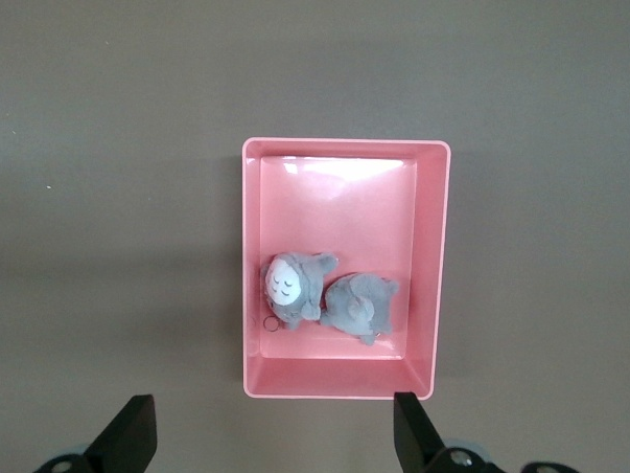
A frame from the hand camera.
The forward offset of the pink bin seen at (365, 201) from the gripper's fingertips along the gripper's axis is 42.0 centimetres.
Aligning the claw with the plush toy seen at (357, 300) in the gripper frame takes 8.6 centimetres to the right and 4.1 centimetres down.
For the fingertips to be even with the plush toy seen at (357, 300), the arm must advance 34.4 centimetres.
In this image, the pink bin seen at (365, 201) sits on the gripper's right.
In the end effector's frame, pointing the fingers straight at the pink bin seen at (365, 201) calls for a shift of 10.5 centimetres to the right and 8.4 centimetres up.
